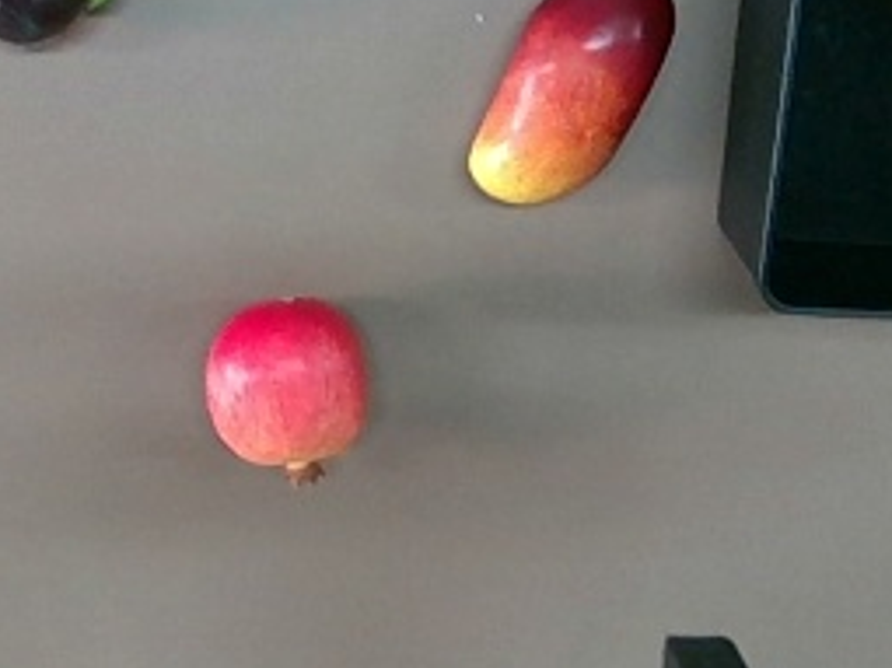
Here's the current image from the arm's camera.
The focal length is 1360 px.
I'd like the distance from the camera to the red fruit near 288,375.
605 millimeters
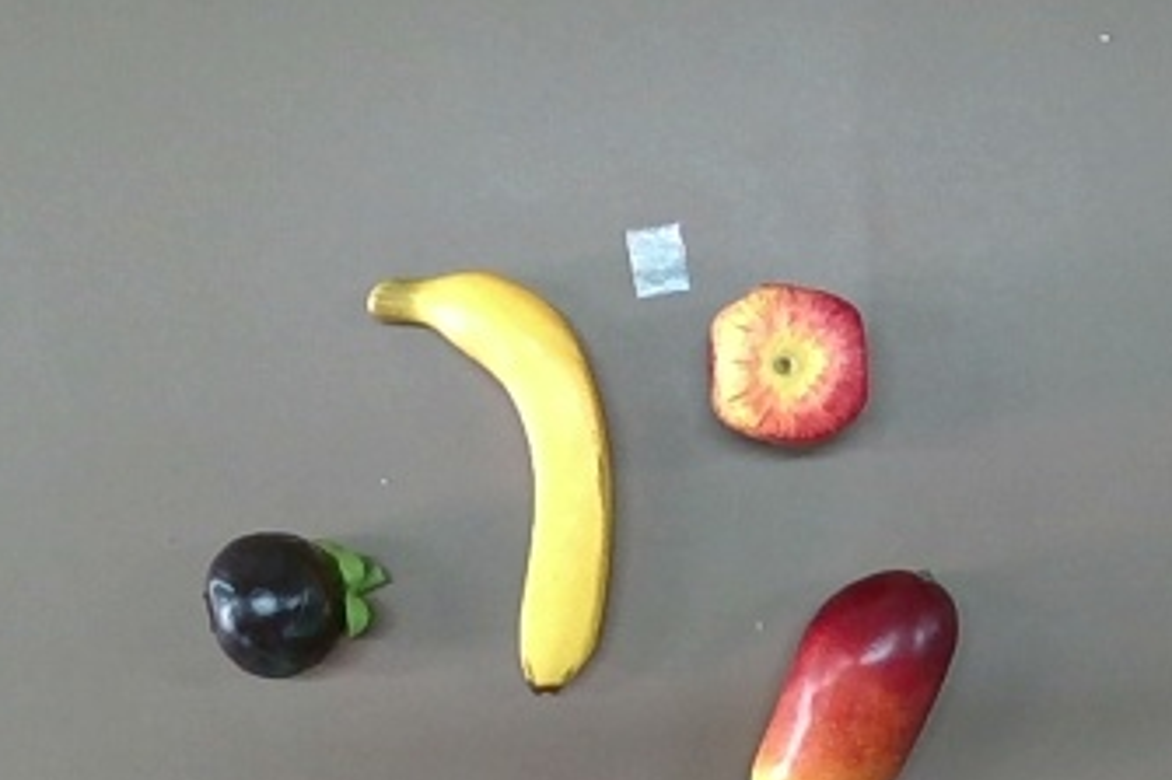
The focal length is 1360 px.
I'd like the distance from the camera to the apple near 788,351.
546 millimeters
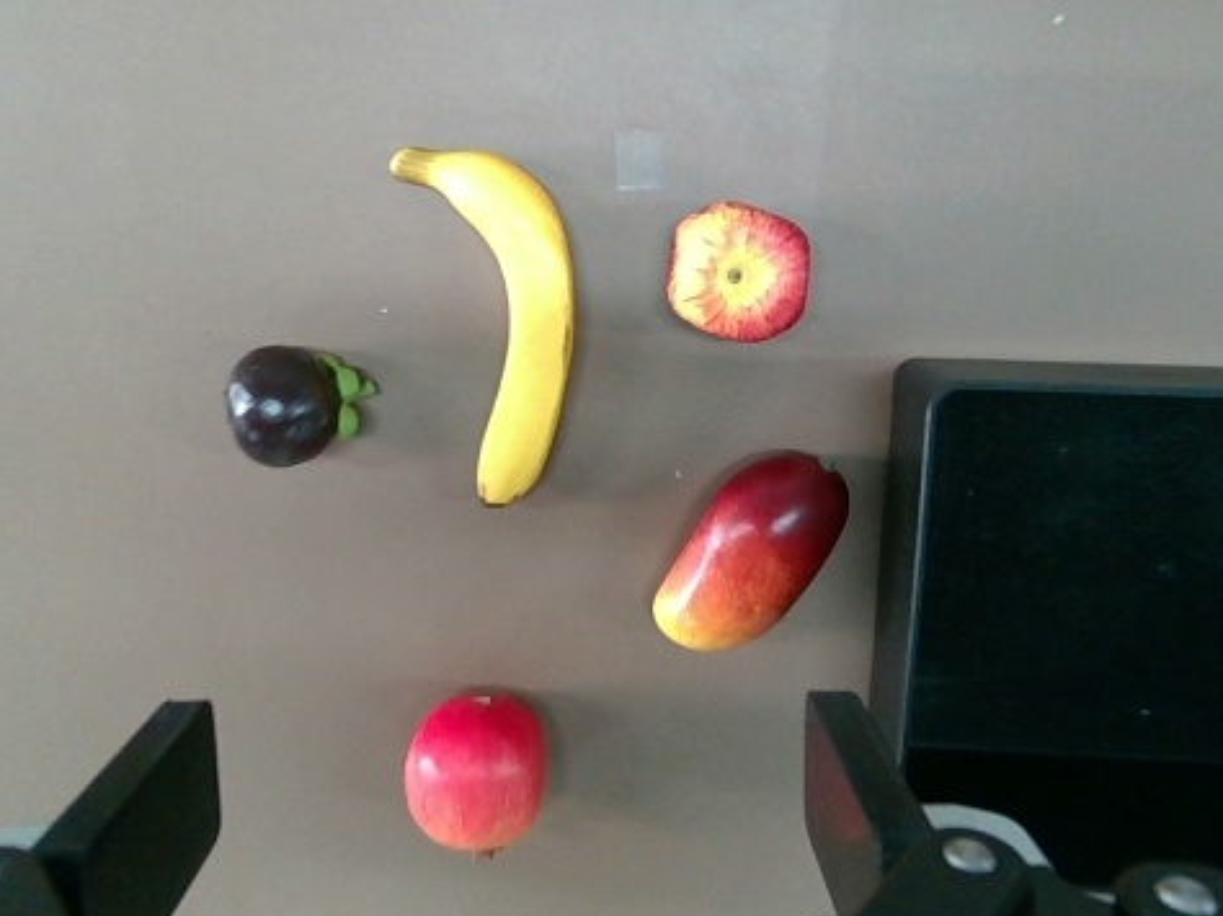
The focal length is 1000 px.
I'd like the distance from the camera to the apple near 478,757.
513 millimeters
